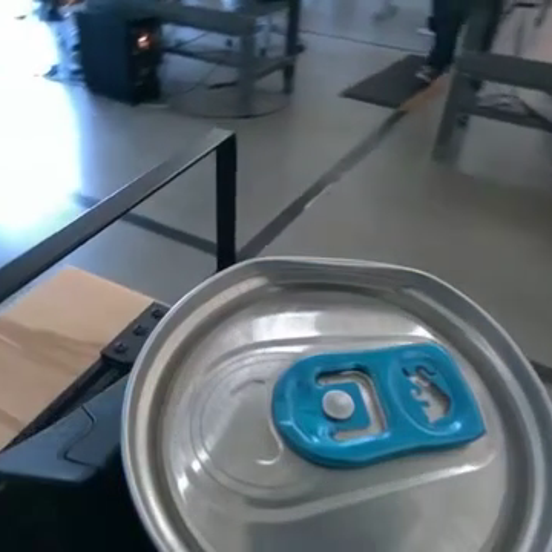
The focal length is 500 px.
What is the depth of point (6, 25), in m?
3.713
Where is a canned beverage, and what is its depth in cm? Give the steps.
Position in the image: (342, 427)
Edges: (124, 404), (551, 404)
Apparent size = 551 - 124 = 427 px
Actual size ≈ 6.1 cm
Distance from the camera = focal length · actual size / apparent size = 500 · 6.1 / 427 = 7.1 cm
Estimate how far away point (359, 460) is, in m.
0.065
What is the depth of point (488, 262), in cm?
195.6
